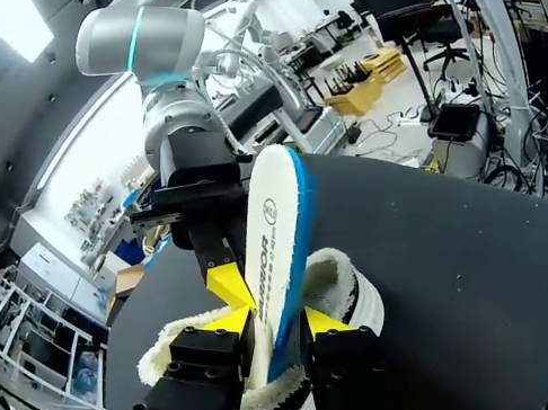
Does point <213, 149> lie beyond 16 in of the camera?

No

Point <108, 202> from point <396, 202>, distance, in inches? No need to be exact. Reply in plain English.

About 190 in, straight-line.

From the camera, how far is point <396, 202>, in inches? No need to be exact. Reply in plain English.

Roughly 8 in from the viewpoint.

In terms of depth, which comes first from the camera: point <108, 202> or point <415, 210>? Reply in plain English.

That's point <415, 210>.

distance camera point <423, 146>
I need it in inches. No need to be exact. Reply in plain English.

About 49 in.

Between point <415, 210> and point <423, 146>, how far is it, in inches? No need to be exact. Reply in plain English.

Approximately 54 in.

